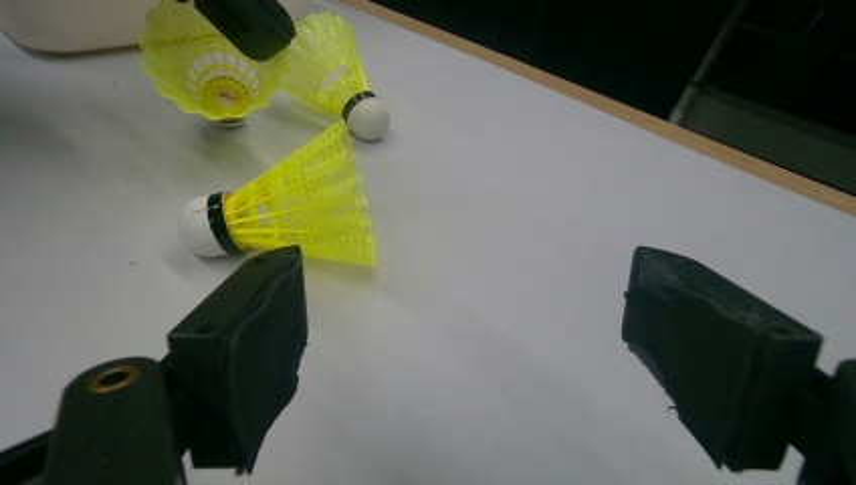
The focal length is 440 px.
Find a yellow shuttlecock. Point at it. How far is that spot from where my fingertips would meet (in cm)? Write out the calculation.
Where the fingertips would meet: pixel (461, 276), depth ≈ 11.2 cm
Yellow shuttlecock: pixel (326, 79), depth ≈ 28.0 cm
Ahead = object depth - fingertip depth = 28.0 - 11.2 = 16.8 cm
Right of the fingertips ≈ -7.3 cm
Down from the fingertips ≈ -11.3 cm
Straight-line distance = √(ahead² + right² + down²) = √(16.8² + (-7.3)² + (-11.3)²) = 21.5 cm
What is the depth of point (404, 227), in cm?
22.8
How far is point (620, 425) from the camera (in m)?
0.161
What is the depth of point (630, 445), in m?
0.156
